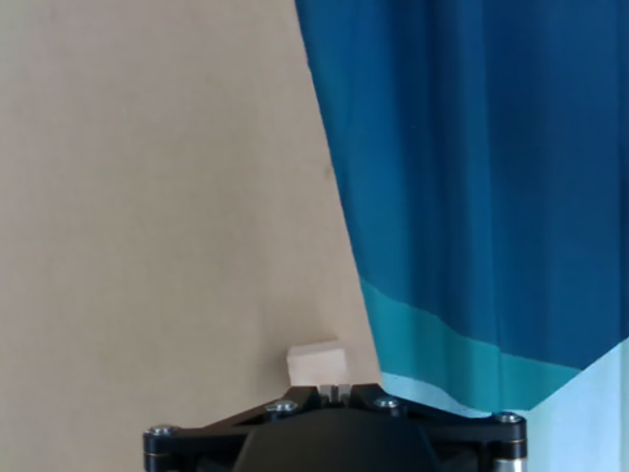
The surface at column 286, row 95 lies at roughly 357 mm from the camera.
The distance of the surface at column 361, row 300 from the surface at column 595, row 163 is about 168 mm.
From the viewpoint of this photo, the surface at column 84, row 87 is 356 mm away.
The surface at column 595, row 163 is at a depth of 359 mm.
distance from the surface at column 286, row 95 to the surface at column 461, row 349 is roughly 181 mm
